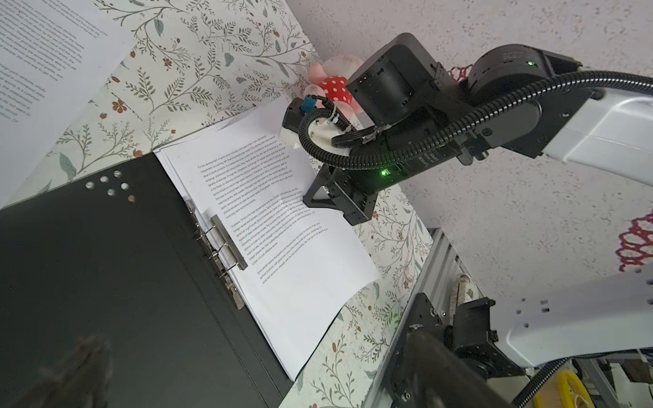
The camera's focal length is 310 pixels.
From where this photo was taken, how far away is the point at <319, 36>? Give it in meters. Roughly is fine.
0.74

Say how far the folder seen at <39, 283> is from the point at <470, 263>. Give it in meters. Roughly is fine.
0.82

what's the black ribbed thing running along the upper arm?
a flexible cable conduit

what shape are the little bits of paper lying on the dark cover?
They are small and round, like dots from a hole punch.

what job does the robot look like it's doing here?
It seems to be handling printed pages in an open ring binder.

Guess how far the folder seen at <39, 283> is from the lens. Give it in meters. Roughly is fine.
0.22

Is the point at <250, 241> less than 0.2 m from the camera? Yes or no?
no

